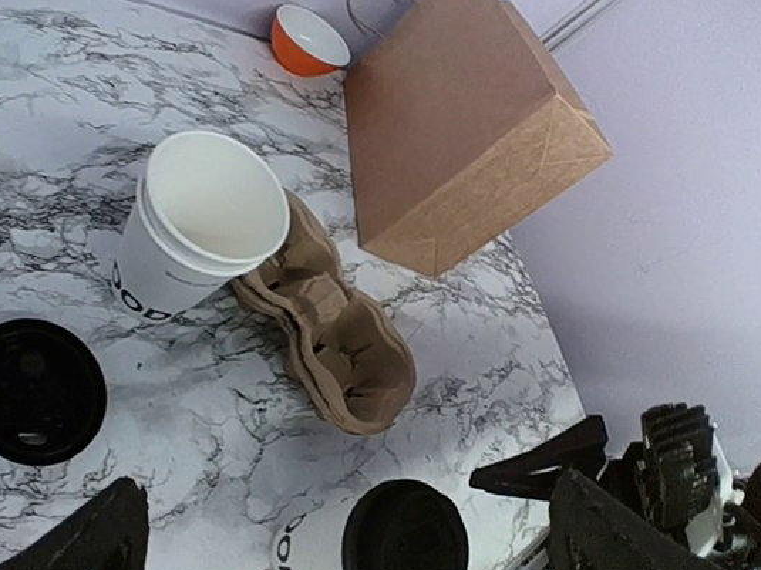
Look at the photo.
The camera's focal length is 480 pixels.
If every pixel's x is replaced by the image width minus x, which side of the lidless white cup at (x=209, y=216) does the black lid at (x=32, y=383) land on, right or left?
Right.
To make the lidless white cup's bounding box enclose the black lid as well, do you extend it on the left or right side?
Left.
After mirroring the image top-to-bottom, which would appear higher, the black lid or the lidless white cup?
The black lid.
